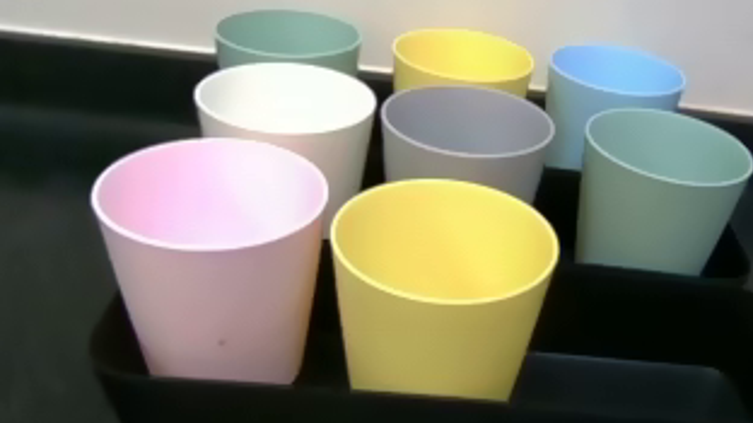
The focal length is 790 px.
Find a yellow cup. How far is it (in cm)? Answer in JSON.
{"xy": [445, 245], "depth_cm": 31.9}
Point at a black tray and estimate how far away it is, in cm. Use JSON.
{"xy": [696, 363], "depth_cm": 36.4}
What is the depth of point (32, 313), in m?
0.344
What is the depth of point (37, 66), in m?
0.503
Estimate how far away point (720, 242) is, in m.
0.390
